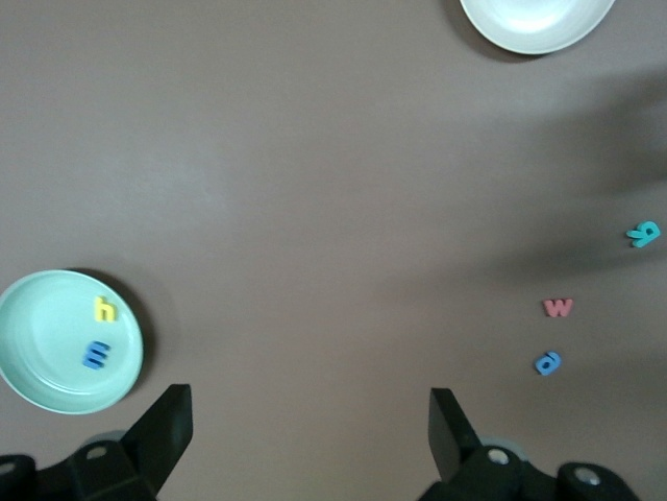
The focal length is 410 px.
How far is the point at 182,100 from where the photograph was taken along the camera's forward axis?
0.51 meters

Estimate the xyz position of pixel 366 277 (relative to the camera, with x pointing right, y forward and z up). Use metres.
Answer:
(0.040, 0.544, -0.030)

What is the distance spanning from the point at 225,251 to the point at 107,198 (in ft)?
0.55

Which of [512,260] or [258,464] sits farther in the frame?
[258,464]

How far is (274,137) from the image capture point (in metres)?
0.52

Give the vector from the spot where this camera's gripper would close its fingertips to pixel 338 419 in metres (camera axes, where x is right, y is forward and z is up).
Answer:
(0.012, 0.411, -0.172)

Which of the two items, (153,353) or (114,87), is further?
(153,353)

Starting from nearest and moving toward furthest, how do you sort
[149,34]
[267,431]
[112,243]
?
[149,34] < [112,243] < [267,431]

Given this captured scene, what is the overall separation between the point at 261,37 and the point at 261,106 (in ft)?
0.27

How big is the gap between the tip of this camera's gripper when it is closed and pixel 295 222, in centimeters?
38.5

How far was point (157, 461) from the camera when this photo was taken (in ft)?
0.40

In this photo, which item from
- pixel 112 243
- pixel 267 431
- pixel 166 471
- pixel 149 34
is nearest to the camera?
pixel 166 471

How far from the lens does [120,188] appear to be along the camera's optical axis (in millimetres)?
523

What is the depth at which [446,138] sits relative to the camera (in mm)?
517

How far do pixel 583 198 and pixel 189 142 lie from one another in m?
0.52

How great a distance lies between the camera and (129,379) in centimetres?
54.0

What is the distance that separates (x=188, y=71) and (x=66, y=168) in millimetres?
203

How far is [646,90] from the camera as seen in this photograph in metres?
0.51

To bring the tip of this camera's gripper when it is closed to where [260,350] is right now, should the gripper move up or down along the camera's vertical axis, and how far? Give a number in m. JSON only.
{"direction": "down", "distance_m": 0.069}

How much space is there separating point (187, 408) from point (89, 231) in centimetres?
48.0

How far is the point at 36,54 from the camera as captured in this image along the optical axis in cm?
49.8

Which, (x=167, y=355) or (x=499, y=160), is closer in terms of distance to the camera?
(x=499, y=160)

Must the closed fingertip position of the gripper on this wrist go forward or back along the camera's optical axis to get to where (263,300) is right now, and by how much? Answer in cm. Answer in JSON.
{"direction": "forward", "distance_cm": 38.3}

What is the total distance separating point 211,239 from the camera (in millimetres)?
534

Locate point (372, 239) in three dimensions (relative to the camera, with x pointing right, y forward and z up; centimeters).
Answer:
(4.7, 53.6, 2.0)

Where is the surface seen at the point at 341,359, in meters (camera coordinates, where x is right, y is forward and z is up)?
(0.006, 0.561, -0.145)
